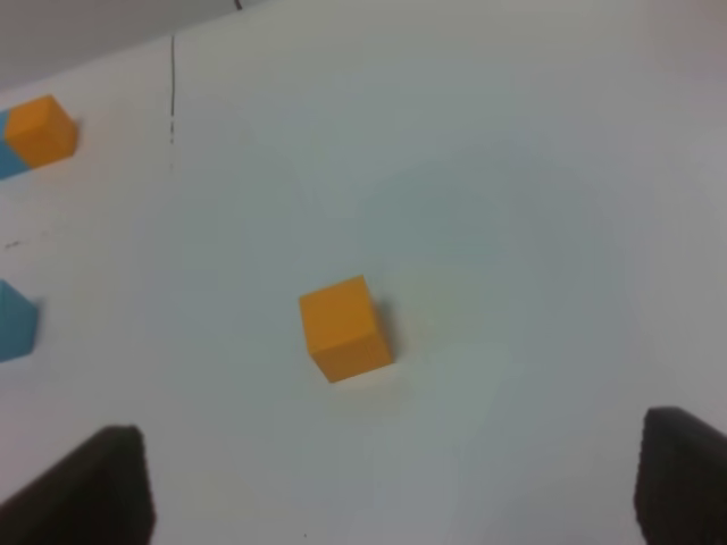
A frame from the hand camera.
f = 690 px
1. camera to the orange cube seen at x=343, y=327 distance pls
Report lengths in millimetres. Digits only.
380
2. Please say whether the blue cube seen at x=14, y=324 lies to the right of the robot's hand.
no
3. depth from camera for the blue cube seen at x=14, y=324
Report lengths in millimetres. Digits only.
467
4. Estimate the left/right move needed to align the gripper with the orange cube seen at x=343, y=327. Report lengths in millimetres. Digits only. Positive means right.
-7
